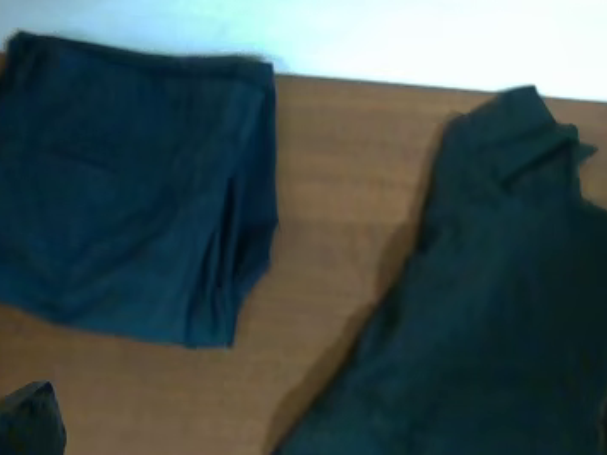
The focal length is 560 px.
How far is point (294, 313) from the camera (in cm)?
48.3
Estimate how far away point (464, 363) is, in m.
0.479
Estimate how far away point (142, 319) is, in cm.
44.0
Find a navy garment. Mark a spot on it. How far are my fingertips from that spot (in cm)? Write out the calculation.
Where the fingertips would meet: at (330, 410), depth ≈ 9.5 cm
Navy garment: at (96, 218), depth ≈ 45.8 cm
Ahead = object depth − fingertip depth = 45.8 − 9.5 = 36.3 cm
Right of the fingertips ≈ -19.7 cm
Down from the fingertips ≈ -3.0 cm
Distance = √(ahead² + right² + down²) = √(36.3² + (-19.7)² + (-3.0)²) = 41.4 cm
